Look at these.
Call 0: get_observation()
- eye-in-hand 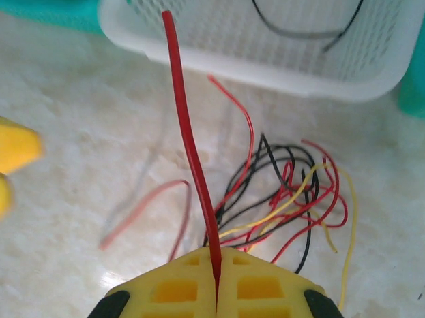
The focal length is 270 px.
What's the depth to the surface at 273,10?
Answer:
around 325 mm
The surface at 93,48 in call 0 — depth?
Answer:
around 365 mm
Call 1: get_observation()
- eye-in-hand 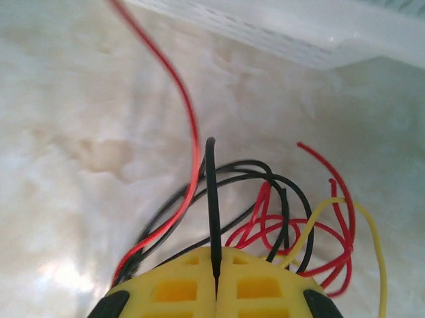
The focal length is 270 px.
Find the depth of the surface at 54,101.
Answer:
around 190 mm
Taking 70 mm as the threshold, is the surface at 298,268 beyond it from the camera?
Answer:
yep
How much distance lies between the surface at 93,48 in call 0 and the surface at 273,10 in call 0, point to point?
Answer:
around 242 mm
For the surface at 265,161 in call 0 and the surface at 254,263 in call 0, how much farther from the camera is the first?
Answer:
around 228 mm
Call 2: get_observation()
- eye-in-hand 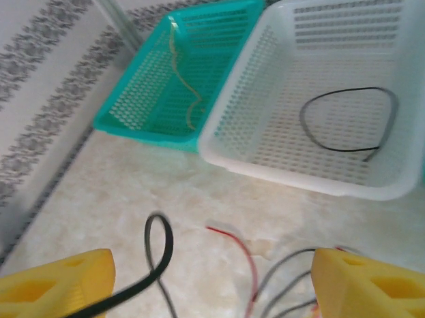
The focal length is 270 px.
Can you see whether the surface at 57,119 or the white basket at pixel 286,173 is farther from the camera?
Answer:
the surface at 57,119
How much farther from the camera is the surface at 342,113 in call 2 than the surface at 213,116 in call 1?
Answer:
247 mm
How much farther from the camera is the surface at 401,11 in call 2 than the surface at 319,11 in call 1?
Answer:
327 mm
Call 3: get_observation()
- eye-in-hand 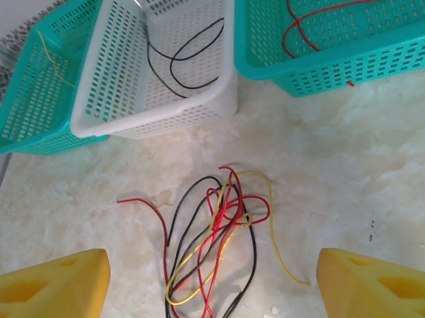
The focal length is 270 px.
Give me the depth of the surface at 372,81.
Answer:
around 311 mm
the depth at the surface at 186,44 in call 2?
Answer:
around 674 mm
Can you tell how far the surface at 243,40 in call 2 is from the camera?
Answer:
around 472 mm
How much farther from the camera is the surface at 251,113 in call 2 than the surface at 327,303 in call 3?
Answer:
382 mm
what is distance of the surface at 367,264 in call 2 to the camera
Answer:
around 76 mm
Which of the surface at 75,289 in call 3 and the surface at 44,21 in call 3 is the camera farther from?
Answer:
the surface at 44,21 in call 3
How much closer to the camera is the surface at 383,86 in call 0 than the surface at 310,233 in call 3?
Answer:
89 mm
